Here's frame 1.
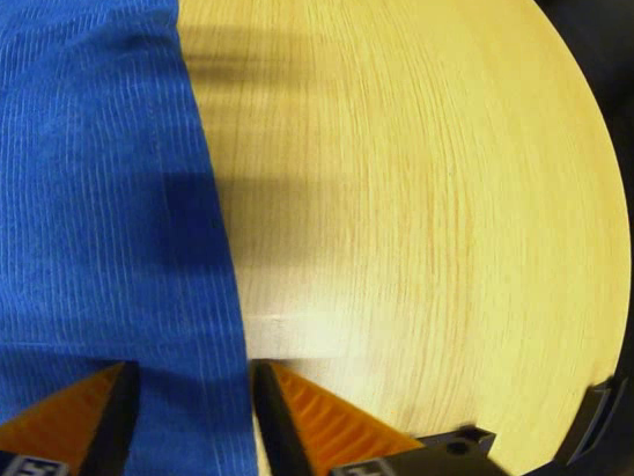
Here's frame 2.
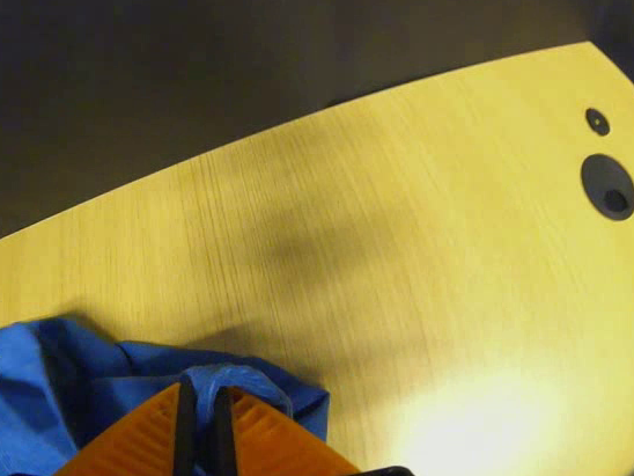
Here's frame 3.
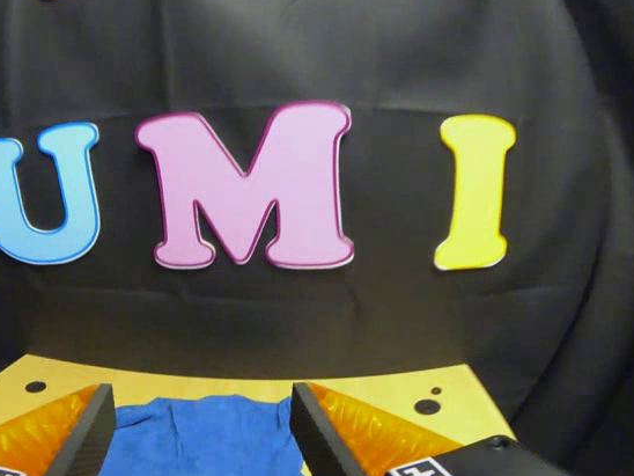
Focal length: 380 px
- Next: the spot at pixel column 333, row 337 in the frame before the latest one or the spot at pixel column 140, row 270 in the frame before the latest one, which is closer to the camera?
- I'd say the spot at pixel column 333, row 337 in the frame before the latest one.
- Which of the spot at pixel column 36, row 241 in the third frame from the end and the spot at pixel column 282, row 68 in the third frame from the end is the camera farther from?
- I'd go with the spot at pixel column 282, row 68 in the third frame from the end.
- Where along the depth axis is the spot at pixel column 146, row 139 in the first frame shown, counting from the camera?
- Depth: 138 mm.
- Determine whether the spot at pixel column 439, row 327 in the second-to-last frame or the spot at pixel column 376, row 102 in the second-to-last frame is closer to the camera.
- That would be the spot at pixel column 439, row 327 in the second-to-last frame.
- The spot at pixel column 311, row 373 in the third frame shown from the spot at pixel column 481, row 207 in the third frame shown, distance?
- Best guess: 516 mm.
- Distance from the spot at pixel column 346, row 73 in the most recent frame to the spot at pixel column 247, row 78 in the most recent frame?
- They're about 168 mm apart.
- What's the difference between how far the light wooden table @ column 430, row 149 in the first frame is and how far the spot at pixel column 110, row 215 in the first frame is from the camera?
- 54 mm farther.
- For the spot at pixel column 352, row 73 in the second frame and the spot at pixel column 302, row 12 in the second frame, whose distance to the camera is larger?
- The spot at pixel column 352, row 73 in the second frame, it's more distant.
